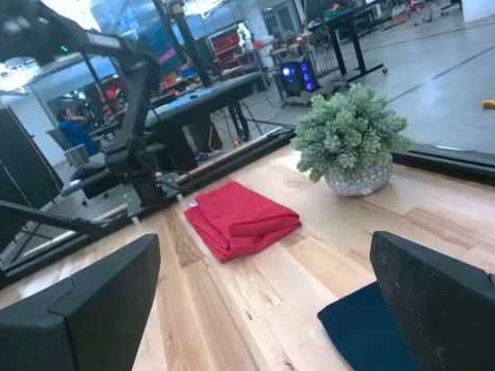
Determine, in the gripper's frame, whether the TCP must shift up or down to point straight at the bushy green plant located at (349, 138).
Down.
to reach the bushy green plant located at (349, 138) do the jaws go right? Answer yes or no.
Yes.
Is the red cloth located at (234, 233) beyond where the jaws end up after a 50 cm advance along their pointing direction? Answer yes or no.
No.
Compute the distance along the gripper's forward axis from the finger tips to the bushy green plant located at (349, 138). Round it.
Approximately 30 cm.
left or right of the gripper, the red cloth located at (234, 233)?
Left.
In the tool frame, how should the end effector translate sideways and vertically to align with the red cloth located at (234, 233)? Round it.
1 cm to the left and 17 cm down.
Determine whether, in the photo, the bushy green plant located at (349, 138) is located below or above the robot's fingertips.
Above.
